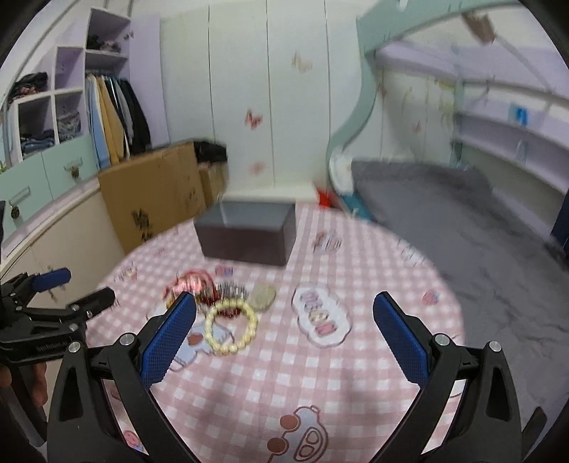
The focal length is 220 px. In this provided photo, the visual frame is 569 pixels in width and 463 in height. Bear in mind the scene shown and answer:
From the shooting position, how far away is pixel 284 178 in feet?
5.07

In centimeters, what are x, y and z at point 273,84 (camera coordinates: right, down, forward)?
(-6.5, -95.8, 119.7)

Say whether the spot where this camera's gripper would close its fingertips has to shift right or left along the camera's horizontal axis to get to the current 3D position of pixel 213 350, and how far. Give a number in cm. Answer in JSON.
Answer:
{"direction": "left", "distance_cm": 7.7}

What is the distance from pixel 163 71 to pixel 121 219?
108.2 cm

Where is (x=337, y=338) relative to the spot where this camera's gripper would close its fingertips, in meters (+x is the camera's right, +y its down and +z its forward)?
(0.057, 0.077, 0.082)

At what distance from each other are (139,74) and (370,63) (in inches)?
62.65

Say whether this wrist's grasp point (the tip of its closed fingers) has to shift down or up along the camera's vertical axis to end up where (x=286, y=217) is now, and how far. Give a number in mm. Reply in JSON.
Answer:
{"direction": "up", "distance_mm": 58}

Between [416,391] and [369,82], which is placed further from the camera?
[369,82]

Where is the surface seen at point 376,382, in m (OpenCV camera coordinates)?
(0.088, 0.143, 0.160)

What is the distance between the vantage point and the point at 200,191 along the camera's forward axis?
111.2 cm

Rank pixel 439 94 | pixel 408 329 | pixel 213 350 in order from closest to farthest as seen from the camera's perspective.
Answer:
pixel 408 329 < pixel 213 350 < pixel 439 94

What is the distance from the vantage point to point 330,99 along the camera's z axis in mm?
1255

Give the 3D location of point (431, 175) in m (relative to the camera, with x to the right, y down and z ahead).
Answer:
(0.923, -0.355, 1.116)

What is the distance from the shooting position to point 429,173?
1.12 metres

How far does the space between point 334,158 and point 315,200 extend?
36.9 cm

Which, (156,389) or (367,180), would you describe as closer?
(156,389)

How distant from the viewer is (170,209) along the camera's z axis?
866 mm

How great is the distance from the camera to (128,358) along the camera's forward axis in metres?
0.05

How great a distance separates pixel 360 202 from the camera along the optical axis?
3.690 ft

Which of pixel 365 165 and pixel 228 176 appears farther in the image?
pixel 228 176

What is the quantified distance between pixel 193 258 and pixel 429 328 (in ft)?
1.20

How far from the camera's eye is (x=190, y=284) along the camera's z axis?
0.28 m

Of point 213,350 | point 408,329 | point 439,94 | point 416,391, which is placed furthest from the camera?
point 439,94

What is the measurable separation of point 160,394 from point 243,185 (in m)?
1.50

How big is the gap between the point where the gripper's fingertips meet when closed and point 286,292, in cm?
15.5

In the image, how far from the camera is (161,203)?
0.85 metres

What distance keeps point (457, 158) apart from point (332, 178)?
121.6cm
